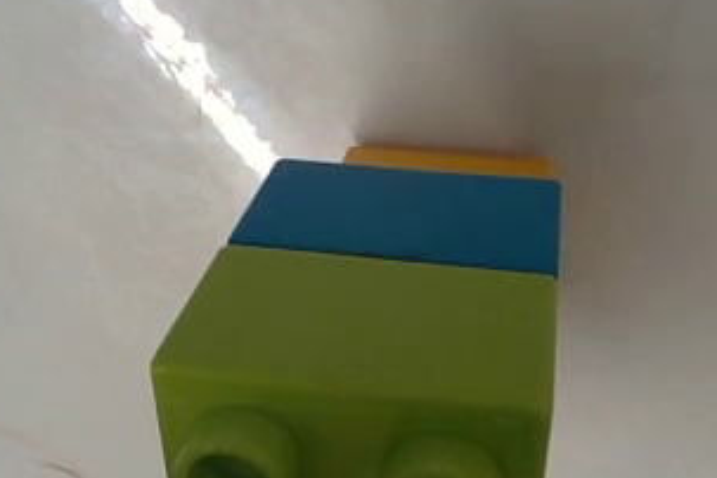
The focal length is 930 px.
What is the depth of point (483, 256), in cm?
9.1
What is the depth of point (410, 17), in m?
0.137
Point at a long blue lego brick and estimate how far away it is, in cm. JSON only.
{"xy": [327, 209], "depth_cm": 10.0}
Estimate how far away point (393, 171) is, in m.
0.108
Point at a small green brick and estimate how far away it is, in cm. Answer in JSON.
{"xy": [353, 405], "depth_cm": 7.3}
